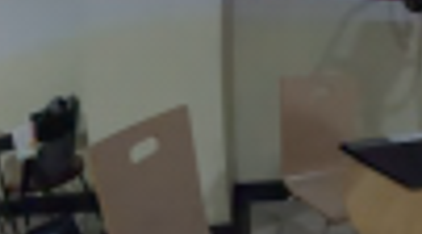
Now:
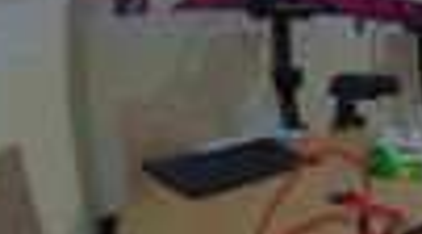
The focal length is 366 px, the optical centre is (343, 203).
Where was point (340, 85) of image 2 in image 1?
out of view
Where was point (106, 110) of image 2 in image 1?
[252, 81]
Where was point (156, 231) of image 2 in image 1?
[390, 217]
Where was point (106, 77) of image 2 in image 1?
[254, 49]
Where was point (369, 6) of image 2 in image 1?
out of view
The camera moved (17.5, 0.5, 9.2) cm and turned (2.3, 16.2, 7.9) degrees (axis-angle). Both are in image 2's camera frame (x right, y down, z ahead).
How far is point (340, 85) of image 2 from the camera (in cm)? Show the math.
Same point in image 1: out of view, so can't triangulate
Depth ≈ 129.8 cm
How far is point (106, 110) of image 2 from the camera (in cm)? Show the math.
Same point in image 1: (252, 81)
Lens distortion: too large to triangulate
Depth ≈ 168.3 cm
